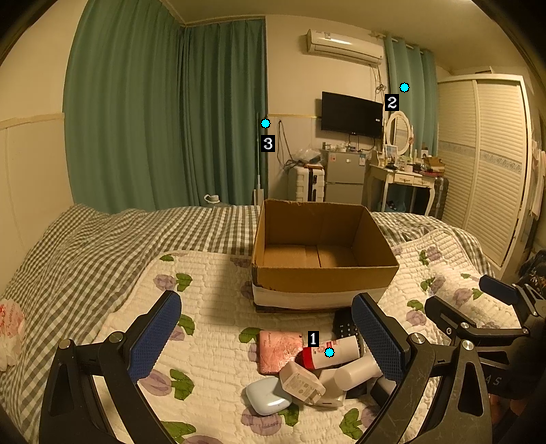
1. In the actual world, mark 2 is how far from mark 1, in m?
2.759 m
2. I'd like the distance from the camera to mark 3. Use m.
1.939 m, roughly.
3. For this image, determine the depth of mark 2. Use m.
Close to 1.575 m.
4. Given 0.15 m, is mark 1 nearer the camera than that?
No.
